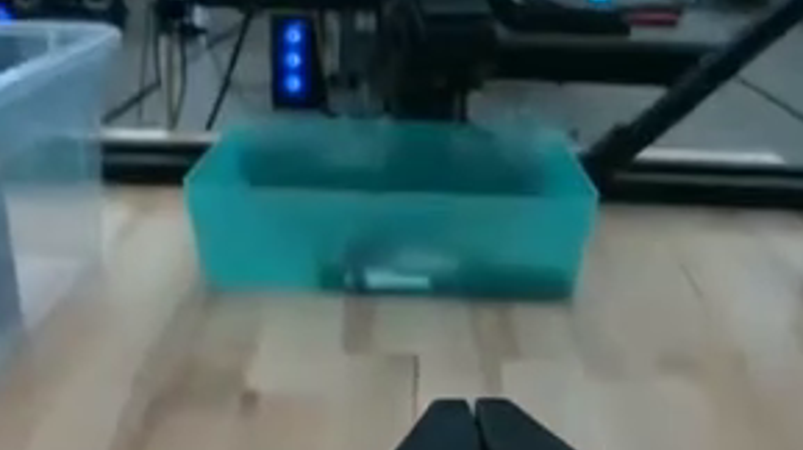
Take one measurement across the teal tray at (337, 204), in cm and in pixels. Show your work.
Physical span ≈ 24.5 cm
Edge pixels: (186, 200), (592, 215)
Span in the image = sqrt((592 - 186)^2 + (215 - 200)^2) = 406 px
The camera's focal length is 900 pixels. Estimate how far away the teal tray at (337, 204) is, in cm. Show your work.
Distance from the camera = focal length * physical span / span in the image = 900 * 24.5 / 406 = 54.3 cm
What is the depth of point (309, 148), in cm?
70.1
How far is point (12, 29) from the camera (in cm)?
56.6
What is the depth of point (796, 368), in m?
0.493
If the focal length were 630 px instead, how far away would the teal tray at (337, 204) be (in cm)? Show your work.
Distance from the camera = focal length * physical span / span in the image = 630 * 24.5 / 406 = 38.0 cm
